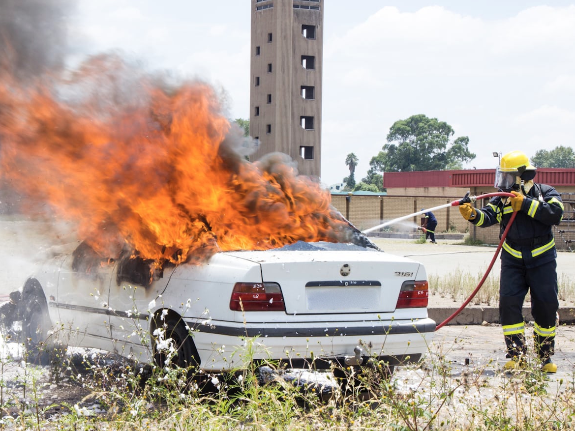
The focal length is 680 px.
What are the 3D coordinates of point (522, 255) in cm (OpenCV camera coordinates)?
(224, 38, 652)

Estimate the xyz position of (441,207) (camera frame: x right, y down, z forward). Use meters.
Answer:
(1.42, -0.07, 6.28)

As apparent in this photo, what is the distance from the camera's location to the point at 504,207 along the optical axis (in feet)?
22.0

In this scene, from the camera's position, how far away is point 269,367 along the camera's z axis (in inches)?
175

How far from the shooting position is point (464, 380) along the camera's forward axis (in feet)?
12.1

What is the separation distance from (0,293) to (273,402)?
25.3ft

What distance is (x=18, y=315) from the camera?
22.2 ft

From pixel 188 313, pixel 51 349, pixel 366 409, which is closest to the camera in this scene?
pixel 366 409

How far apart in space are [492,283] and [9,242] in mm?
7010

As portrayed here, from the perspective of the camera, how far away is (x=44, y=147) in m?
6.25

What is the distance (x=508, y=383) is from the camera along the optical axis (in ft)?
12.7

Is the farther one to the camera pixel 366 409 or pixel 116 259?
pixel 116 259

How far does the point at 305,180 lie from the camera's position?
659 cm

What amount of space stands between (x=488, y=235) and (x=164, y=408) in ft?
98.3

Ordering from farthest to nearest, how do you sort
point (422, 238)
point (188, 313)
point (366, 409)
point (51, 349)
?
point (422, 238) > point (51, 349) > point (188, 313) > point (366, 409)

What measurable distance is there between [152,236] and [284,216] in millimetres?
1116

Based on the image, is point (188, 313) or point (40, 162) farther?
point (40, 162)

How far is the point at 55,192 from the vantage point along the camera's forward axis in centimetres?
636

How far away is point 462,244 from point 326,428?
1175 inches

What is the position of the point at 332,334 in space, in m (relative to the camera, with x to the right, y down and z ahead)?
(0.31, 0.84, 4.79)

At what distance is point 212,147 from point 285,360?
7.02 ft

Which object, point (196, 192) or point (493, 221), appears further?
point (493, 221)

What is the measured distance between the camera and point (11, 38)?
6.61 metres
